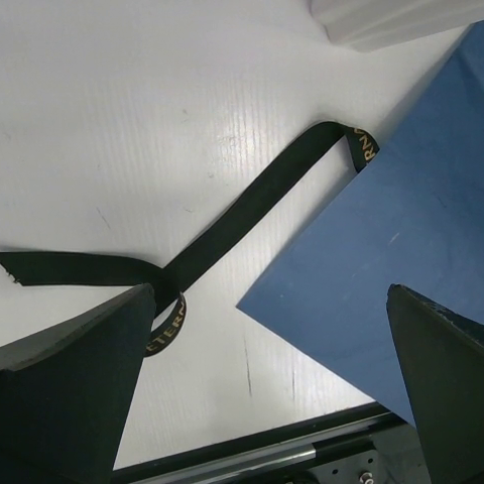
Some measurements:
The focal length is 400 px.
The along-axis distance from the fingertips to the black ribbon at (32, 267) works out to 3.0 in.
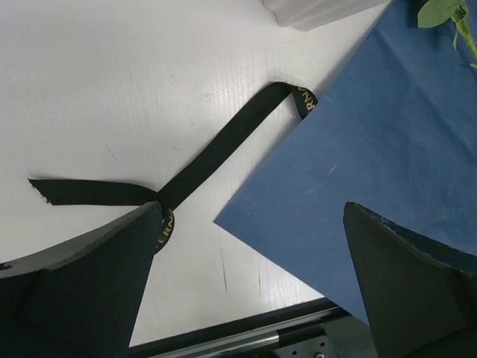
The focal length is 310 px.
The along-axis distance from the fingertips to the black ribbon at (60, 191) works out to 3.3 in.
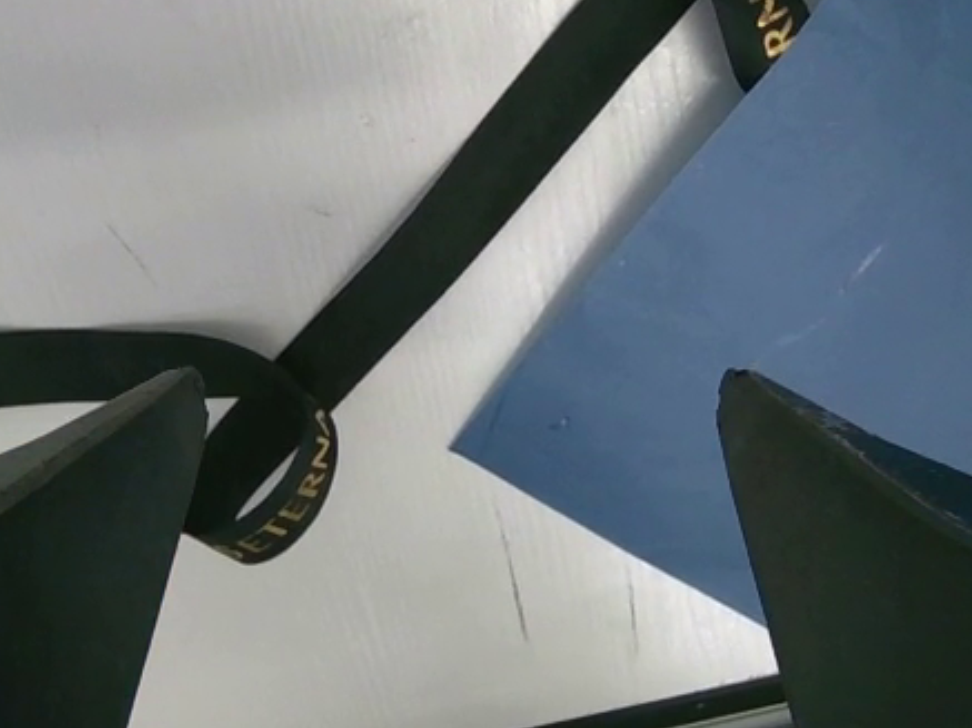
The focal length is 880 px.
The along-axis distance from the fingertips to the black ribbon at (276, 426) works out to 2.2 in.
